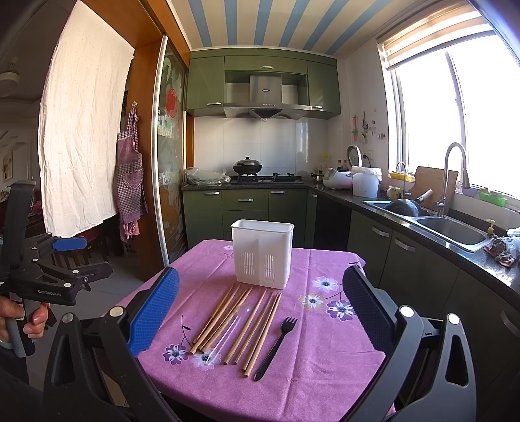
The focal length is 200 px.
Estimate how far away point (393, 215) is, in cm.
83.5
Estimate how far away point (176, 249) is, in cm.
177.8
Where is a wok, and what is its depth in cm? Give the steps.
Location: (247, 167)
Edges: (238, 175), (256, 160)
Apparent span = sqrt((256 - 238)^2 + (175 - 160)^2) = 23 px
True span ≈ 25.2 cm
Depth = focal length * true span / apparent span = 200 * 25.2 / 23 = 219.1 cm
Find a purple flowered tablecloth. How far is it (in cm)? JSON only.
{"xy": [325, 356], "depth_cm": 27.0}
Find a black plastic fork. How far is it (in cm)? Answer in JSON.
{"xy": [276, 344], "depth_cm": 30.9}
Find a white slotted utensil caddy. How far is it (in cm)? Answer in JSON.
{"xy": [261, 256], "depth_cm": 47.0}
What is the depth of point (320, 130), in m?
2.425
